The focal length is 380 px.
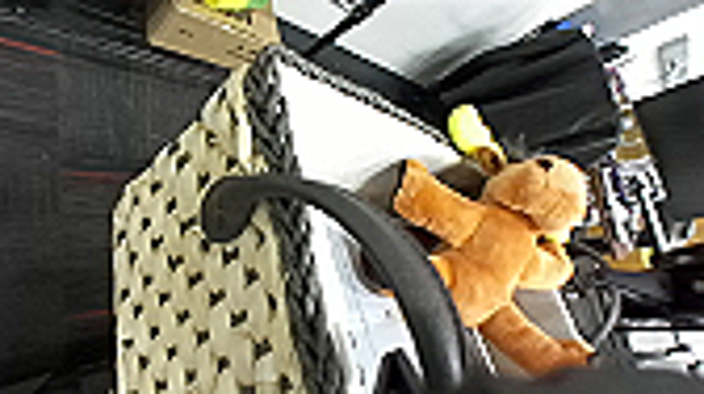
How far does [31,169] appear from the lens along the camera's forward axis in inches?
32.51

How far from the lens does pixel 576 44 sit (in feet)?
4.425

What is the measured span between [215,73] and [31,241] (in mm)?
740

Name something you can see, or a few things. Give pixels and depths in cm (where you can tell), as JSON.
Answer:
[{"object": "orange-brown plush animal", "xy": [504, 236]}, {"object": "dark carpet floor", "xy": [64, 157], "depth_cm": 88.3}, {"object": "cream woven basket", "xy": [199, 308]}]

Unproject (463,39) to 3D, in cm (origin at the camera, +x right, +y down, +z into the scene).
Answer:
(48.6, -70.2, 156.5)

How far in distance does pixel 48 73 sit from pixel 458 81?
1448 millimetres

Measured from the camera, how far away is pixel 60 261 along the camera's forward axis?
2.681 feet

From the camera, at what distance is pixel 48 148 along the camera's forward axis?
86.4 centimetres

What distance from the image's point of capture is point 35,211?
2.638 ft

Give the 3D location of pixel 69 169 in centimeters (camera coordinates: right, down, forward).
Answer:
(-65.6, -8.9, 88.2)

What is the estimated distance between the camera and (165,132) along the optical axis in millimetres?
1083

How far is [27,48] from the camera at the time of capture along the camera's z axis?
2.901 feet

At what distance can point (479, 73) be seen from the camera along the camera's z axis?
158.4cm
